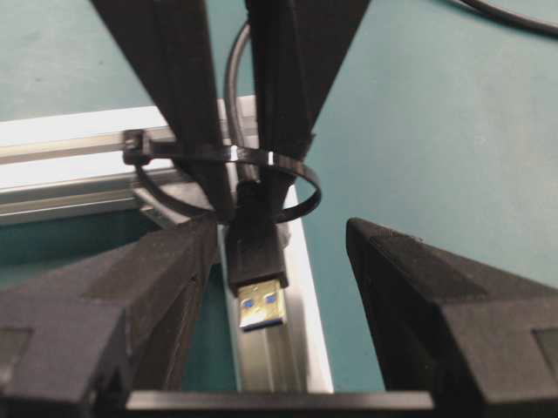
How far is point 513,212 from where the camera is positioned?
23.4 cm

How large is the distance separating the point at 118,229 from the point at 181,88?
0.120m

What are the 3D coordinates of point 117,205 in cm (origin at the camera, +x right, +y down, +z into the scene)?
(-5.9, 0.0, 21.6)

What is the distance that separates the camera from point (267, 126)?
0.131 m

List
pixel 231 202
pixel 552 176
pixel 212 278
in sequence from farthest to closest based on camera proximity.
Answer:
pixel 552 176 → pixel 212 278 → pixel 231 202

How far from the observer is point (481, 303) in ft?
0.297

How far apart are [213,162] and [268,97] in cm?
1.9

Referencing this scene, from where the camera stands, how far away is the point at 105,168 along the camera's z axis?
19.7 centimetres

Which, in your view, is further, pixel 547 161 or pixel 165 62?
pixel 547 161

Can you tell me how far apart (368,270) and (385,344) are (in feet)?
0.064

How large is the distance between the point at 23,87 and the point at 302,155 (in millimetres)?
167

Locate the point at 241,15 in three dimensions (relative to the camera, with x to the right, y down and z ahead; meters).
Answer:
(-0.013, -0.093, 0.271)

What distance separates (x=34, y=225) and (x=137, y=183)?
0.051 m

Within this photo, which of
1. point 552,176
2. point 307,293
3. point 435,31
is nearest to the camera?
point 307,293

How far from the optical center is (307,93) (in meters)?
0.122

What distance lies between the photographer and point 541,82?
26.5 centimetres

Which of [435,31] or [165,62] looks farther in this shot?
[435,31]

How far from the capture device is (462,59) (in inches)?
10.57

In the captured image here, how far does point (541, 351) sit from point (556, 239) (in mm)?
173

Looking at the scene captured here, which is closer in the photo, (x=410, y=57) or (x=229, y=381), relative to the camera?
(x=229, y=381)

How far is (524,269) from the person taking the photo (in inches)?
8.79

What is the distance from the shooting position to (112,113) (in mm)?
206

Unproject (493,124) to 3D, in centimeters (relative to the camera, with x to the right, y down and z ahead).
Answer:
(10.3, -3.7, 25.4)
